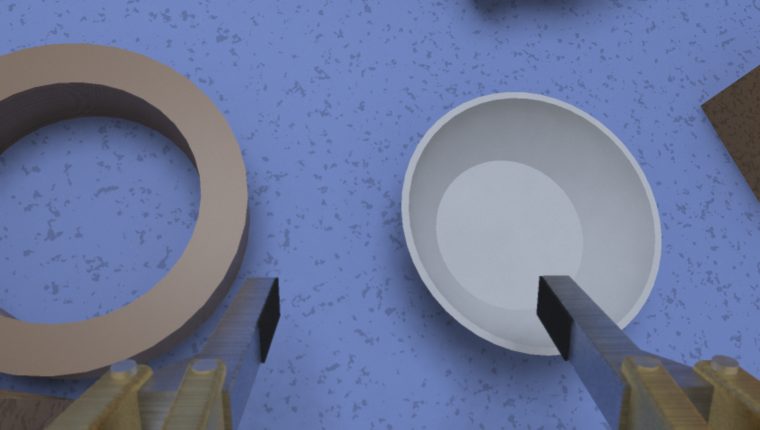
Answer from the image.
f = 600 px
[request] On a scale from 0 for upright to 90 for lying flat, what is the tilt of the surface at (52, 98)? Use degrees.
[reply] Roughly 0°.
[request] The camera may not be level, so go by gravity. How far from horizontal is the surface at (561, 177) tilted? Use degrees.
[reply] Roughly 49°.
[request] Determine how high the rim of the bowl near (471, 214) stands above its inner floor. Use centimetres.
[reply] Roughly 2.2 cm.
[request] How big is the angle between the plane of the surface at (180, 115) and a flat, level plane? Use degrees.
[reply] Roughly 0°.
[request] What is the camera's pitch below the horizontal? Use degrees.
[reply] Roughly 70°.
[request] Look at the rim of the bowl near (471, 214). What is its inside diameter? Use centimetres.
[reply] Roughly 8.7 cm.
